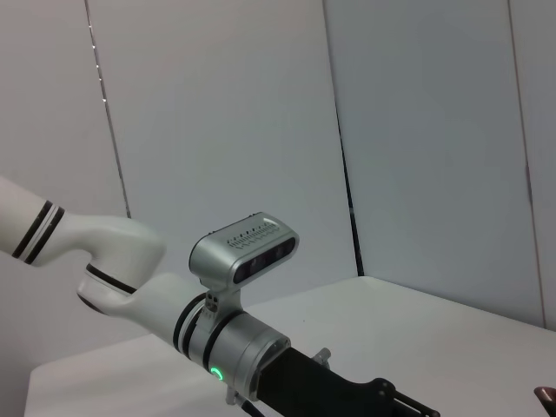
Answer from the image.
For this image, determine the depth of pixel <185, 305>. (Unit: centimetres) 45.7 centimetres
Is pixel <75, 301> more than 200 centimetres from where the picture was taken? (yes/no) no
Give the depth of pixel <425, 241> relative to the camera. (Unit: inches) 33.0 inches
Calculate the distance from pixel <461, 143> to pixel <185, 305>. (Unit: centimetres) 45.4 centimetres
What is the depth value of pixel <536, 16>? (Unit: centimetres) 57.8 centimetres
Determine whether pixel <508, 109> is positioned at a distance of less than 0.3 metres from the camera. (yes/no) no
